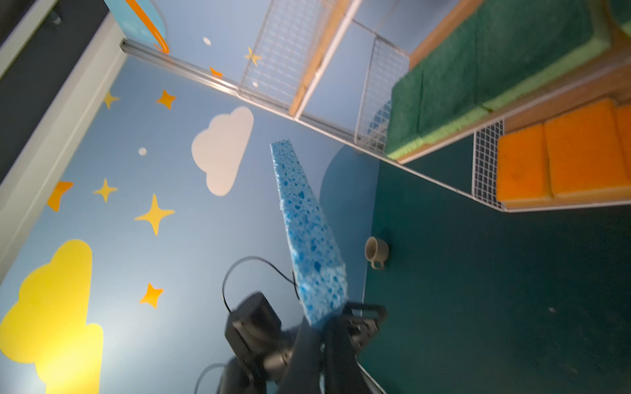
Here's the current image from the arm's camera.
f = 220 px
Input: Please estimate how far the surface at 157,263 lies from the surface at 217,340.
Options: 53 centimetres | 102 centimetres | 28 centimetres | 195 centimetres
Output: 28 centimetres
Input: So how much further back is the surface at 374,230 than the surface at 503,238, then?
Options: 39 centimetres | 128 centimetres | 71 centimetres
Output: 39 centimetres
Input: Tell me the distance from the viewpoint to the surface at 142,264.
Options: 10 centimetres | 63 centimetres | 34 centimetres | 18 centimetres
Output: 63 centimetres
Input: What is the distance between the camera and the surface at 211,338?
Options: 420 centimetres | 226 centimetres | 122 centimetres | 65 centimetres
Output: 65 centimetres
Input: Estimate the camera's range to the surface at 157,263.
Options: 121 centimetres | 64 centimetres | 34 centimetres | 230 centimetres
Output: 64 centimetres
